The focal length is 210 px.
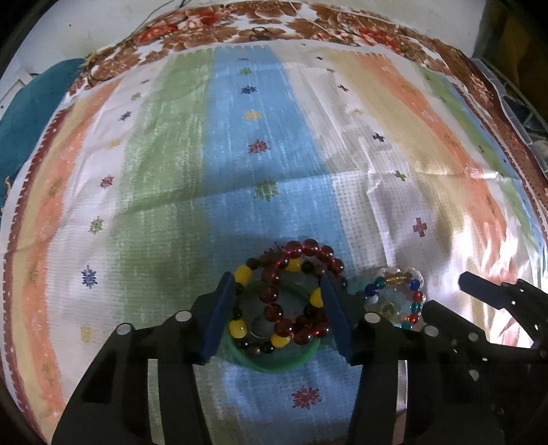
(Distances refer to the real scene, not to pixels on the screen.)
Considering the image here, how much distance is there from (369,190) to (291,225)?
83 millimetres

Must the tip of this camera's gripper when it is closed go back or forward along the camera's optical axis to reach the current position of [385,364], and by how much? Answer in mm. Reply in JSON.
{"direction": "back", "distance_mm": 80}

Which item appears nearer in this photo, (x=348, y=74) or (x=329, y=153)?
(x=329, y=153)

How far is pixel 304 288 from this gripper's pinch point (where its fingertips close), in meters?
0.031

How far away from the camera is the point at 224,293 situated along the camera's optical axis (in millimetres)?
95

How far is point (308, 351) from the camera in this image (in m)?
0.131

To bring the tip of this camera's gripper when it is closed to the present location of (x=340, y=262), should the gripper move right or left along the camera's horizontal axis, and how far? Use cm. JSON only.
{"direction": "right", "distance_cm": 4.8}

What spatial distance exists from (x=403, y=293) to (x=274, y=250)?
112mm

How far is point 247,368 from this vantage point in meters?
0.126

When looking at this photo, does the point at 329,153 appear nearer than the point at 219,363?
No

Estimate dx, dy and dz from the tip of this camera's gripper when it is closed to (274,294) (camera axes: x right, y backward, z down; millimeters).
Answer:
(-2, -6, 12)

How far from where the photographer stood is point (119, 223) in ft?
0.538

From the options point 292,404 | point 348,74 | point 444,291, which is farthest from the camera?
point 348,74

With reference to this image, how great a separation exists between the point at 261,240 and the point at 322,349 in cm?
9.8

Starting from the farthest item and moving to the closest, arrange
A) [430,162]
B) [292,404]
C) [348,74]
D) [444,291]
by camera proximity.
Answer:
[348,74] → [430,162] → [444,291] → [292,404]

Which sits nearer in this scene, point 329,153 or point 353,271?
point 353,271

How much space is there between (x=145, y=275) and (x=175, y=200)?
7.3 centimetres

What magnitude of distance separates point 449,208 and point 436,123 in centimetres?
19.8

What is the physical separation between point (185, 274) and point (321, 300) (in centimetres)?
10.5

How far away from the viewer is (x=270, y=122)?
0.217 metres

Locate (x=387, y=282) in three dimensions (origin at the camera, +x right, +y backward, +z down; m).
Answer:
(0.083, -0.139, 0.043)

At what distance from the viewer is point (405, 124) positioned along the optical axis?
234 mm

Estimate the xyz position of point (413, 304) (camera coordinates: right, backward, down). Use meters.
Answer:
(0.107, -0.133, 0.062)

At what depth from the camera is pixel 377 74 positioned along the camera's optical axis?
30.6cm

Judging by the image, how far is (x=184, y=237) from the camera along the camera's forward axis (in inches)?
6.47

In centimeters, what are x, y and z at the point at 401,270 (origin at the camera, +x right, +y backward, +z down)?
(10.5, -15.5, 3.8)

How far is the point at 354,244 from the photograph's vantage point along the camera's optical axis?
16.4 cm
